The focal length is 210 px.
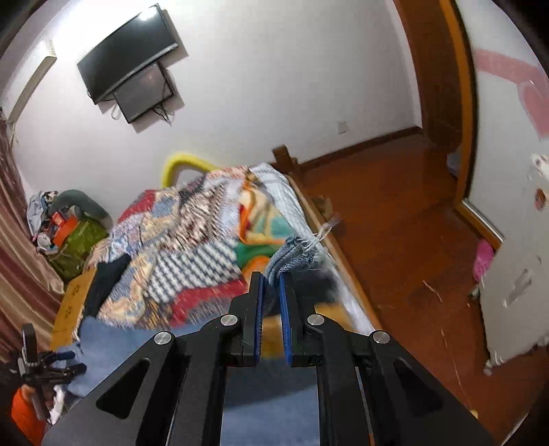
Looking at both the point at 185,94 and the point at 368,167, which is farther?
the point at 368,167

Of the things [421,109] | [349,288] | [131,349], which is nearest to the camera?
[131,349]

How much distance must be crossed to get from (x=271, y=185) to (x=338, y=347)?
709mm

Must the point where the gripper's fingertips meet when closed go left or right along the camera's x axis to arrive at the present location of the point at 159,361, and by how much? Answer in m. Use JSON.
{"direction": "left", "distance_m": 0.038}

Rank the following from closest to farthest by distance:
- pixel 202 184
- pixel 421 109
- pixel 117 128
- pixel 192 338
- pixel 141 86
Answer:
pixel 192 338
pixel 202 184
pixel 141 86
pixel 117 128
pixel 421 109

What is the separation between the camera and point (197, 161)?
4.692 ft

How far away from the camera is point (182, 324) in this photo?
0.346 meters

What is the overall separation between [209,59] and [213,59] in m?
0.028

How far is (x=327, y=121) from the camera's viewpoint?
1.447 m

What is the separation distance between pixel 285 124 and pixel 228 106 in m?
0.438

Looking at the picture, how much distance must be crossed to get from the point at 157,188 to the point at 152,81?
0.838 metres

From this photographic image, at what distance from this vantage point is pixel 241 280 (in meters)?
0.405

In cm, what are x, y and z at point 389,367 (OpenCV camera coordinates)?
(3.9, 4.5, 5.0)

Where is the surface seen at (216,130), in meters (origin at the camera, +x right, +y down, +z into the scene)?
(-0.370, -0.690, 1.338)

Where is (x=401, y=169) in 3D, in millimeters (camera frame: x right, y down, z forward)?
(968, -436, 1284)

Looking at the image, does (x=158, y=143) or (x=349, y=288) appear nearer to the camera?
(x=349, y=288)

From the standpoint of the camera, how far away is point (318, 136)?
1.513 m

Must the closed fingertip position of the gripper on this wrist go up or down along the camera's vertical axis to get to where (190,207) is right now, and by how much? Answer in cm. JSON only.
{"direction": "up", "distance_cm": 10.4}

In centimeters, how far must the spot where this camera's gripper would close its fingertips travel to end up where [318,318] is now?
5.4

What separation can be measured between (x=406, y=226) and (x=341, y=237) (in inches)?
14.38

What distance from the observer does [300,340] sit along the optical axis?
7.1 centimetres

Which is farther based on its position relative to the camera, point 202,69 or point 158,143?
point 158,143

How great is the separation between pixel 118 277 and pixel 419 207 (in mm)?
1434

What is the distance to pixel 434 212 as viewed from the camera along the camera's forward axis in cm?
93.3

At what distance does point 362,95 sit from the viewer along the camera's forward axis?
132.9 centimetres

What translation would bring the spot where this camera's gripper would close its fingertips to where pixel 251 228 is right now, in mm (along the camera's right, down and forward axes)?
(-40, -37, 319)

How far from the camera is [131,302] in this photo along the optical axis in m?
0.404
